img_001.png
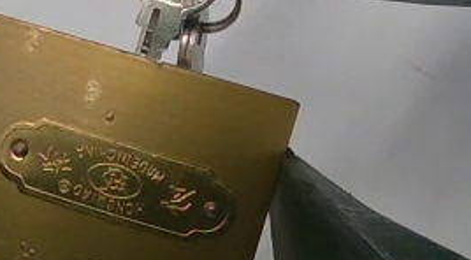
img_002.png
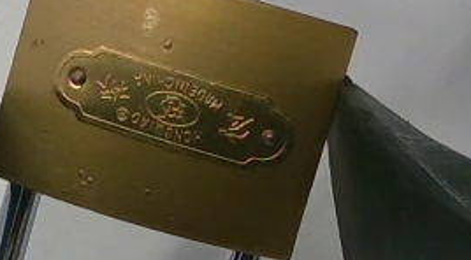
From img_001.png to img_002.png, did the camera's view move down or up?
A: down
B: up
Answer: A
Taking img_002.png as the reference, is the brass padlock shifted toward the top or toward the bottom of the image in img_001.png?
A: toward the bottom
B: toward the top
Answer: A
